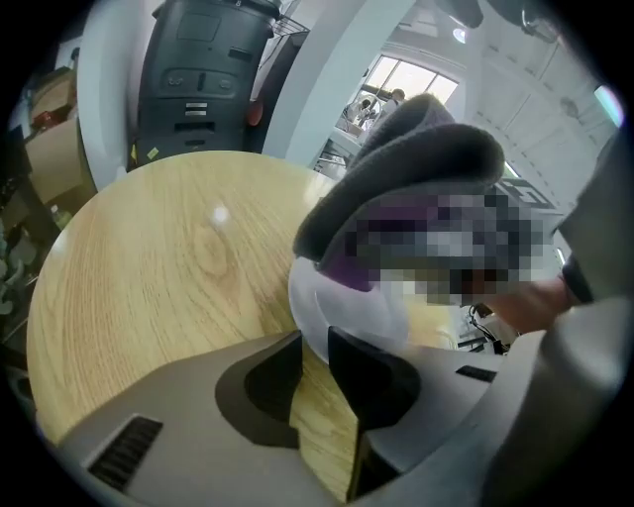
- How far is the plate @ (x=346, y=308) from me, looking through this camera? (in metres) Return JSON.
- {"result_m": 0.123}
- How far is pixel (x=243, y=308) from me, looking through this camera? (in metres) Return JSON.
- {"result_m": 0.101}
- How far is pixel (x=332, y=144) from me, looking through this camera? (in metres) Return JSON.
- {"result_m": 0.649}
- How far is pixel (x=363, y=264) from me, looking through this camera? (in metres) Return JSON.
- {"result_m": 0.101}
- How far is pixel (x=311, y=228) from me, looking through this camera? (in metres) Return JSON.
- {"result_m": 0.101}
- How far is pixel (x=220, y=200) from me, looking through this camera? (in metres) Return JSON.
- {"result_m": 0.153}
